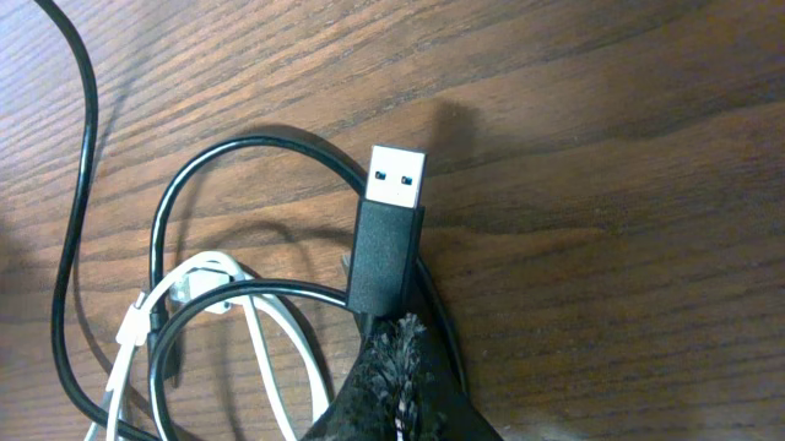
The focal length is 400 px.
The gap from the gripper tips to the USB plug at (388,224) is around 35 mm.
